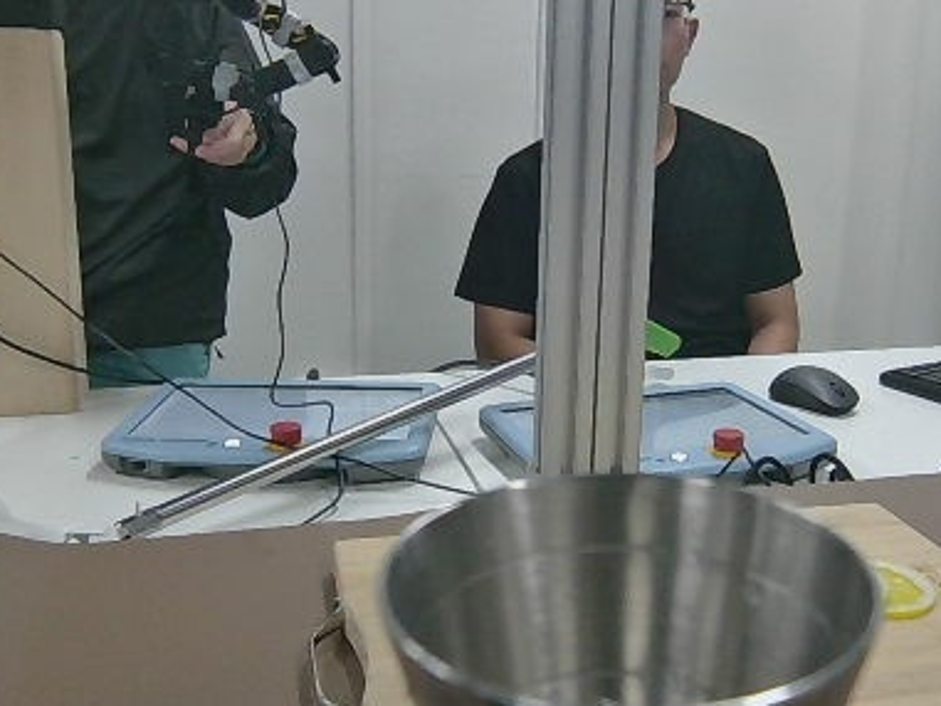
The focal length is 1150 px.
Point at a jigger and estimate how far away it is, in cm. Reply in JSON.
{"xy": [631, 650], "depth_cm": 15.3}
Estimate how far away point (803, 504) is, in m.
0.733
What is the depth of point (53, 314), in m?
1.205
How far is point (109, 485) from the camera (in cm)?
102.6
